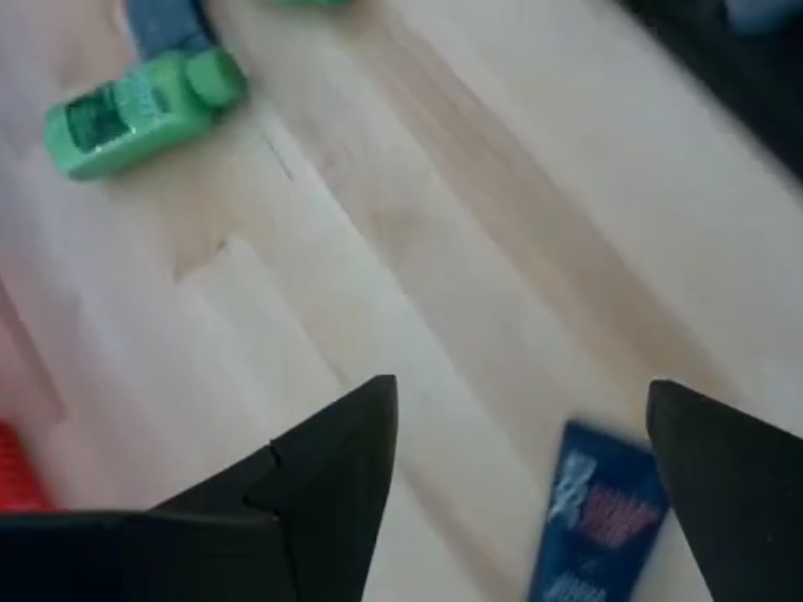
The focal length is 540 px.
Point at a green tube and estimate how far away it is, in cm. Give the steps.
Position in the image: (148, 111)
Opposite edges: (51, 152), (239, 70)
Size in the image = sqrt((239 - 51)**2 + (152 - 70)**2) = 205 px
Actual size ~ 9.9 cm
Distance from the camera = focal length * actual size / size in the image = 540 * 9.9 / 205 = 26.1 cm
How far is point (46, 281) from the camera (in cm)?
28.1
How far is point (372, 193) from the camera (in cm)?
23.8
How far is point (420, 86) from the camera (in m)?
0.24
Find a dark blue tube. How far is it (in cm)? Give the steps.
Position in the image: (609, 504)
Opposite edges: (547, 510), (656, 534)
Size in the image = sqrt((656 - 547)**2 + (534 - 510)**2) = 112 px
Actual size ~ 3.8 cm
Distance from the camera = focal length * actual size / size in the image = 540 * 3.8 / 112 = 18.3 cm
